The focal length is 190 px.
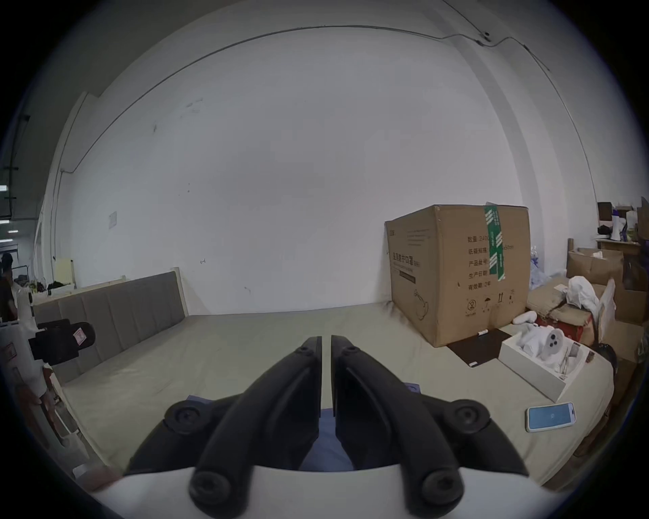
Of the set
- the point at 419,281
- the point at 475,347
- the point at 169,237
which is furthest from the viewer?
the point at 169,237

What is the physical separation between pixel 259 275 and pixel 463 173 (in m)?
1.64

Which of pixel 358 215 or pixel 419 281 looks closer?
pixel 419 281

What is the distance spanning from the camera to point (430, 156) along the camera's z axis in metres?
1.09

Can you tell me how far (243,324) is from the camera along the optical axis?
100.9 cm

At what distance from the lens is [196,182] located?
1.15m

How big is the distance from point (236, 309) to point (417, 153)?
1656 millimetres

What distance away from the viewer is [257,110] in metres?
1.09

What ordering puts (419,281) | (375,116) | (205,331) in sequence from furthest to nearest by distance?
(375,116) → (205,331) → (419,281)

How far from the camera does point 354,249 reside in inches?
46.03

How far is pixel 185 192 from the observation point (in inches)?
45.64

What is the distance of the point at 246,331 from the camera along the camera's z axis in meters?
0.92

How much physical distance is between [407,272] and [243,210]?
41.36 inches

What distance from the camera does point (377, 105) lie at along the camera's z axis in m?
1.06

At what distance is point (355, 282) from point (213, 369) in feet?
3.00

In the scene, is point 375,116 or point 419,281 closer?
point 419,281

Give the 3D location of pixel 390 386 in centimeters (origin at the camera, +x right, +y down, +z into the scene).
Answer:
(2.6, 4.9, 6.1)

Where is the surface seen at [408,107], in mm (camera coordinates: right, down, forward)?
(632, -1138, 1049)

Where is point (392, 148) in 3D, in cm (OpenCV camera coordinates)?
(45.6, -74.3, 109.5)

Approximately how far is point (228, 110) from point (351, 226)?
1352 mm

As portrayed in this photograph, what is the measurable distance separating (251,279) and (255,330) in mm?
386

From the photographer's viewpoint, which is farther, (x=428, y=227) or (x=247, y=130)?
(x=247, y=130)

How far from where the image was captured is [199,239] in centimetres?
118.8
